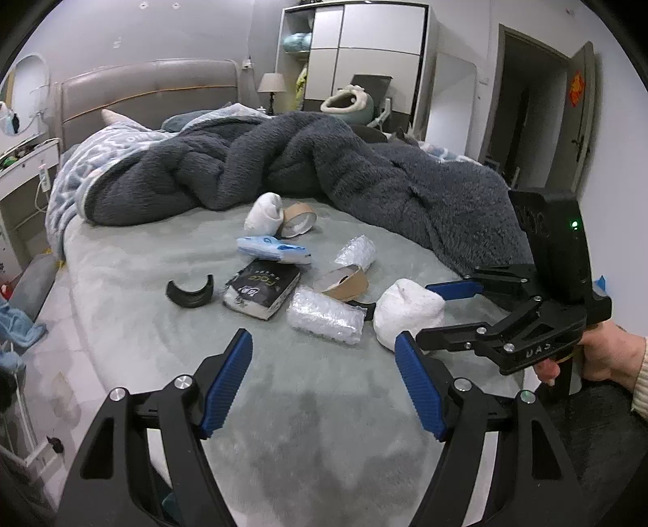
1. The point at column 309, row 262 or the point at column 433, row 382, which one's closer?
The point at column 433, row 382
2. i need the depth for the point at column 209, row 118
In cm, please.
About 126.6cm
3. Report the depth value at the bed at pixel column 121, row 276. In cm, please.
About 24.4cm
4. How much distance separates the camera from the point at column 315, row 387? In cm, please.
About 17.1cm
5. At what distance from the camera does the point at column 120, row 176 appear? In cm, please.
About 32.1cm
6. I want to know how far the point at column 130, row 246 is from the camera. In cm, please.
About 29.3cm
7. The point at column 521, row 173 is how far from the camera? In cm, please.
About 264.2cm
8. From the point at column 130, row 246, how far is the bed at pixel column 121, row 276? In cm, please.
About 7.3cm
